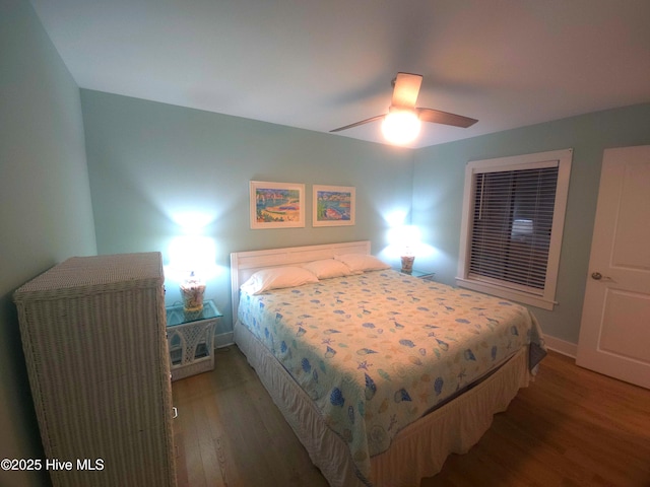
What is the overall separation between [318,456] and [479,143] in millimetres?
3798

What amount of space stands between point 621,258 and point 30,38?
4.38m

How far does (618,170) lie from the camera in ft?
7.88

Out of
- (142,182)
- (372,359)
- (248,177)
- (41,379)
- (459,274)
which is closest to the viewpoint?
(41,379)

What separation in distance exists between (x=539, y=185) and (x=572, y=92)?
1.17 metres

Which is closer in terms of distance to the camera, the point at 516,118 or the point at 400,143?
the point at 516,118

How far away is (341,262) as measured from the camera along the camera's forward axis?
3.40m

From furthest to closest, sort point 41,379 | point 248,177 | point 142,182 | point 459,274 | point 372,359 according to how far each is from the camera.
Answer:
point 459,274 > point 248,177 > point 142,182 > point 372,359 > point 41,379

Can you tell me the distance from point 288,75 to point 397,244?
3.08 meters

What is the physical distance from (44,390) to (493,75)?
2.81 metres

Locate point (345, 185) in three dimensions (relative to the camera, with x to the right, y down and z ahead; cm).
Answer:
(29, -81, 367)

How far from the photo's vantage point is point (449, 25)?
4.47 ft

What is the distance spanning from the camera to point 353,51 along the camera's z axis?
5.19 ft

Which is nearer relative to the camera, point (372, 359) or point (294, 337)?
point (372, 359)

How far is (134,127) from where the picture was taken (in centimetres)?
234

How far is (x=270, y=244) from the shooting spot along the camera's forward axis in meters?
3.17

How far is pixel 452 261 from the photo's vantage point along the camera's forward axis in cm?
390

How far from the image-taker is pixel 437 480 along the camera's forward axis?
156 centimetres

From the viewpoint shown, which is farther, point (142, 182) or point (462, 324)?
point (142, 182)

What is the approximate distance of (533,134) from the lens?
9.73 feet

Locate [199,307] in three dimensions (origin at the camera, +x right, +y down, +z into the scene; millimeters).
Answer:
(-1185, 609, 2504)

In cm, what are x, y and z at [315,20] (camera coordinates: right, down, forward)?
(-5, -113, 135)

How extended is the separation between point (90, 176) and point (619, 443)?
4.45 metres
